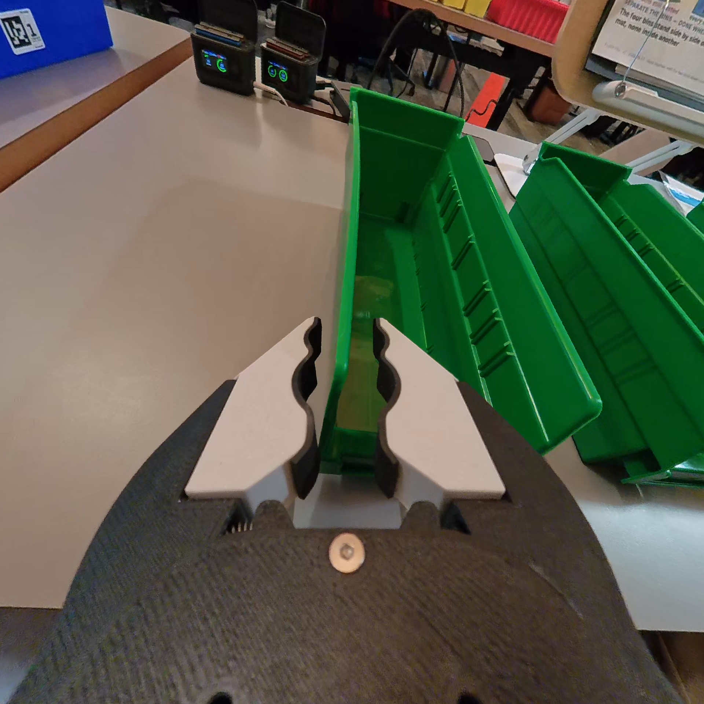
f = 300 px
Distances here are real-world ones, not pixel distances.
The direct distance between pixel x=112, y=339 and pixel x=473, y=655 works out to 23.1 cm.
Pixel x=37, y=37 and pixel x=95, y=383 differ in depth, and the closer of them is pixel x=95, y=383.
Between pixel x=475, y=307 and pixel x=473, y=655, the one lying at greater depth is pixel x=475, y=307.
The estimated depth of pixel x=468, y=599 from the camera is 4.5 cm.
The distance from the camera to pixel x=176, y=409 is 17.5 cm.
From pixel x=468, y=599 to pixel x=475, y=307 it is 17.3 cm.
